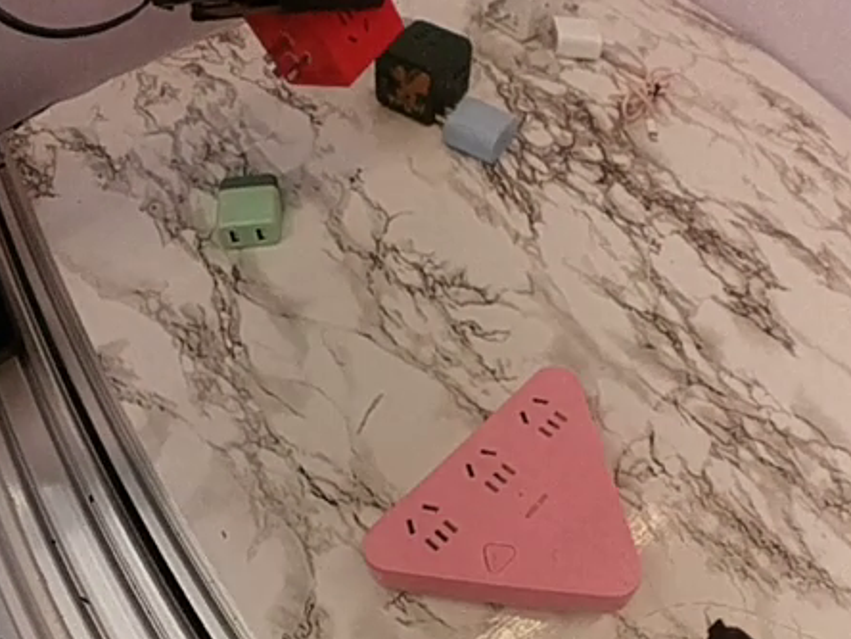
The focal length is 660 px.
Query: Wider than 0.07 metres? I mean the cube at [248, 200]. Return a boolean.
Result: False
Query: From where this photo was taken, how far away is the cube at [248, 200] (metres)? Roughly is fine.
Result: Somewhere near 0.43 metres.
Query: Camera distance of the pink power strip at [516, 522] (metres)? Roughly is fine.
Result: Approximately 0.31 metres.
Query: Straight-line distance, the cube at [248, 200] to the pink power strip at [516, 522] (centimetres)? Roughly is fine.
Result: I'd say 27 centimetres.
